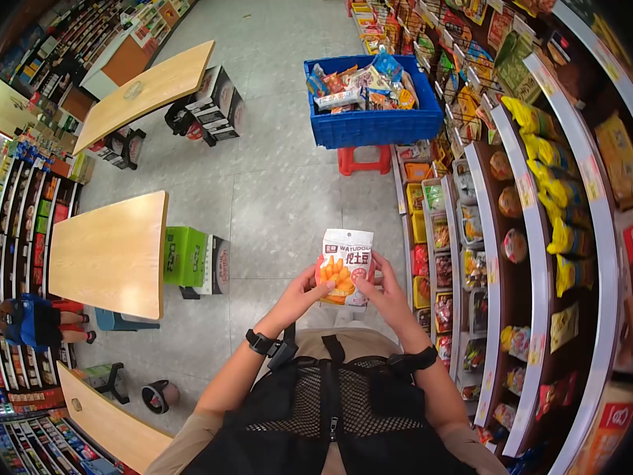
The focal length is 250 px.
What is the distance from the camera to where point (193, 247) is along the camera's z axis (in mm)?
1290

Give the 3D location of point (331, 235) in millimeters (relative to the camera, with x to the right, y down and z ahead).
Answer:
(28, -4, 461)

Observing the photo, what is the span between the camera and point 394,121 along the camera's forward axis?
957 millimetres

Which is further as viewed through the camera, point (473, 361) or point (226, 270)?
point (226, 270)

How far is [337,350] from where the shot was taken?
45.7 centimetres

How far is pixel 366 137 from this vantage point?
3.497ft

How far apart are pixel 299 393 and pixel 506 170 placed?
766mm

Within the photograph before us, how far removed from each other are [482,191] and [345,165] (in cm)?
108.3

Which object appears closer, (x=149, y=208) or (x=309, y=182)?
(x=149, y=208)

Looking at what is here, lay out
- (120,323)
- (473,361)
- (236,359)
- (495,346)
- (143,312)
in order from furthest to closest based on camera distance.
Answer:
(120,323) → (143,312) → (473,361) → (495,346) → (236,359)

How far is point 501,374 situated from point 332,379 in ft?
1.804

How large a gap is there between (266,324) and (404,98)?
45.57 inches

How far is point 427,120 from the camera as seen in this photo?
942 millimetres

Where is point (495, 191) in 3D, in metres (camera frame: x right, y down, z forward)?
(0.521, -0.137, 0.561)

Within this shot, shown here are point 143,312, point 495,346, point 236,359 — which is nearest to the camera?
point 236,359

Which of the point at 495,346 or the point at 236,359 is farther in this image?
the point at 495,346

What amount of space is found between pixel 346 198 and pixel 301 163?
429mm

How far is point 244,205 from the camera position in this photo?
5.757ft

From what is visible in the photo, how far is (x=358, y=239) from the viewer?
44.7 centimetres

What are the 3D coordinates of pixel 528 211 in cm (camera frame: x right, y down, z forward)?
(47.1, -6.0, 38.4)

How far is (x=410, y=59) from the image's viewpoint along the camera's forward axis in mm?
947

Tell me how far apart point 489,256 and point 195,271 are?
1442mm

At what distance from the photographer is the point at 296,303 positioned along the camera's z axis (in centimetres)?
43.5
